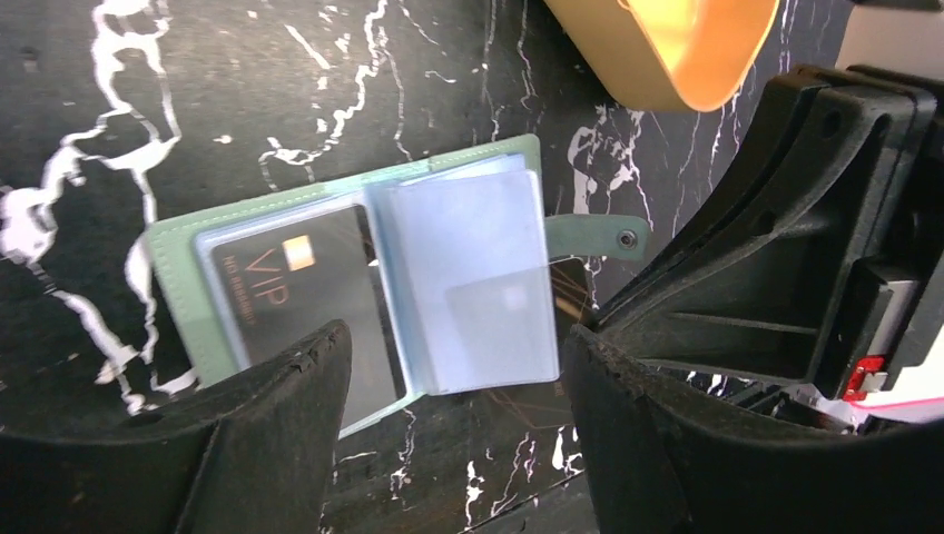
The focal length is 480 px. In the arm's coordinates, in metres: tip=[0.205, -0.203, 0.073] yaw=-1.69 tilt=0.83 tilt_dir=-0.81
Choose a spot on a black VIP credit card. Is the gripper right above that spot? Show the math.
Black VIP credit card: at (300, 273)
Where the gripper would land: (387, 290)
Offset right in the image ≈ -0.033 m
Offset up in the image ≈ 0.012 m
Image right, in the arm's axes = (cos(yaw), sin(yaw)) = (cos(-1.69), sin(-1.69)) = (-0.119, -0.993)
Image up, in the arm's axes = (-sin(yaw), cos(yaw)) = (0.993, -0.119)
Move = offset right × image right + offset up × image up = -0.033 × (-0.119, -0.993) + 0.012 × (0.993, -0.119) = (0.016, 0.031) m
New position = tip + move = (0.205, -0.203) + (0.016, 0.031) = (0.221, -0.172) m
Length of the move = √(0.016² + 0.031²) = 0.035 m
Lined up (within 0.02 m)? 0.035 ≥ 0.02, so no
